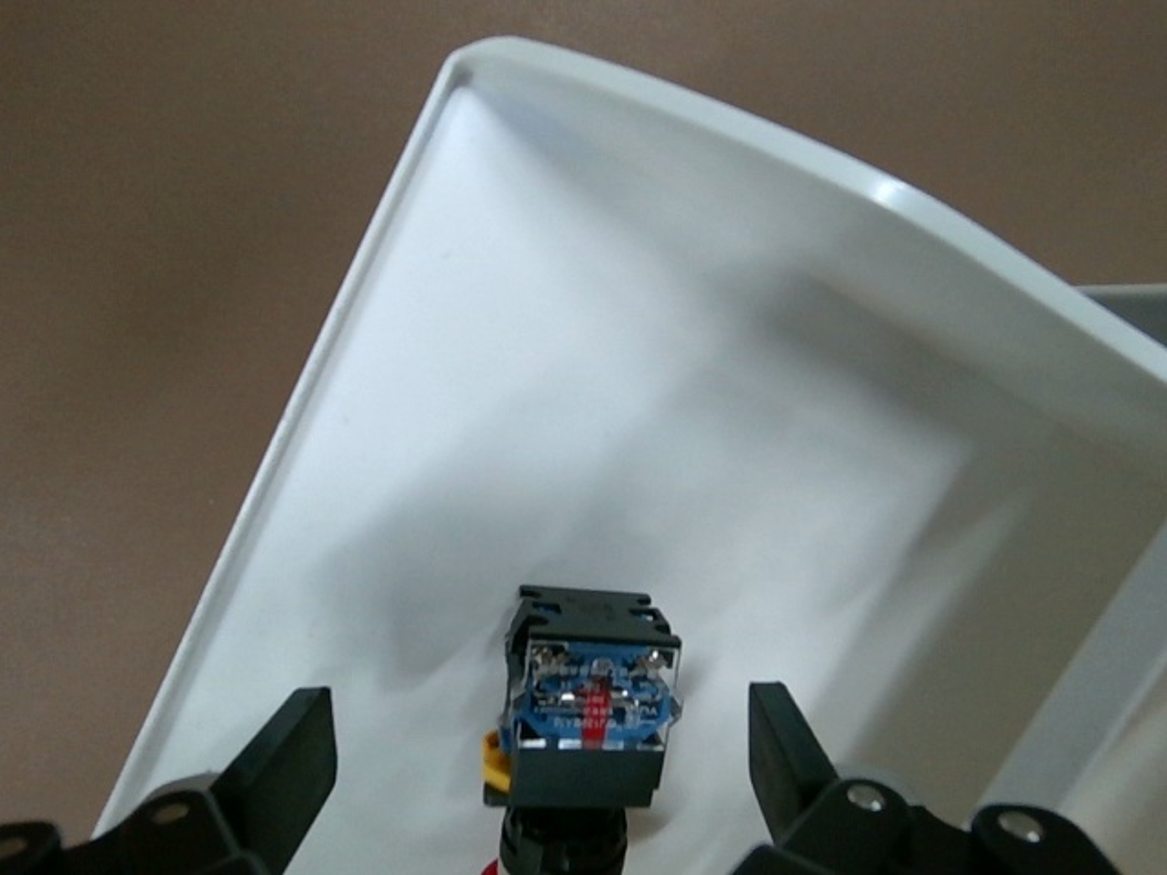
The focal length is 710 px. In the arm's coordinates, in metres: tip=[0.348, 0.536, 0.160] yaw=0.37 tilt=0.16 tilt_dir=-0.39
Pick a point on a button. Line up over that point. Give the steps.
Button: pixel (595, 702)
Going straight down, the gripper lands at: (541, 697)
Error right in the image ~ 0.011 m
Error up in the image ~ 0.004 m
Image right, in the arm's axes = (cos(yaw), sin(yaw)) = (cos(0.37), sin(0.37)) = (0.932, 0.362)
Image up, in the arm's axes = (-sin(yaw), cos(yaw)) = (-0.362, 0.932)
Move = error right * image right + error up * image up = 0.011 * (0.932, 0.362) + 0.004 * (-0.362, 0.932) = (0.009, 0.008) m
Goal = tip + move = (0.348, 0.536) + (0.009, 0.008) = (0.357, 0.544) m
Distance to move = sqrt(0.009**2 + 0.008**2) = 0.012 m
Lined up before the move (within 0.02 m)? 0.012 < 0.02, so yes
